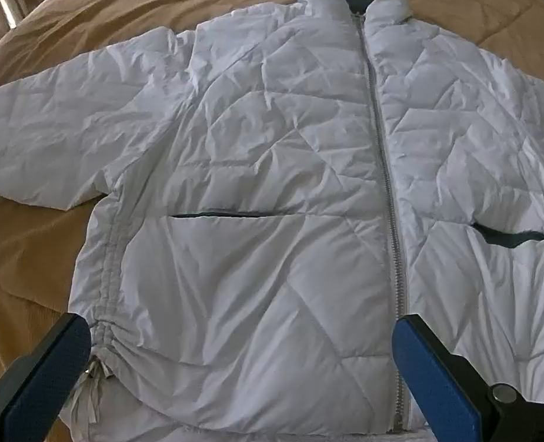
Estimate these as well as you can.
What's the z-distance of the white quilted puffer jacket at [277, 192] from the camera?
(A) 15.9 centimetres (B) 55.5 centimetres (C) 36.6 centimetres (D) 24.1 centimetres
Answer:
(C) 36.6 centimetres
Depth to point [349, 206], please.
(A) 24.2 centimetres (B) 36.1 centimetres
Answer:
(B) 36.1 centimetres
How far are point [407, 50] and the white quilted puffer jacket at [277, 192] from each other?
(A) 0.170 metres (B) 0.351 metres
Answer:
(B) 0.351 metres
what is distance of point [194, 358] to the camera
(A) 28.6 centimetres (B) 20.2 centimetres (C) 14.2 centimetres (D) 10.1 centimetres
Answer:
(A) 28.6 centimetres
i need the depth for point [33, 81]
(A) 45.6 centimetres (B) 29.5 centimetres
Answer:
(A) 45.6 centimetres
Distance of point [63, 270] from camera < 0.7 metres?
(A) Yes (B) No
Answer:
(A) Yes
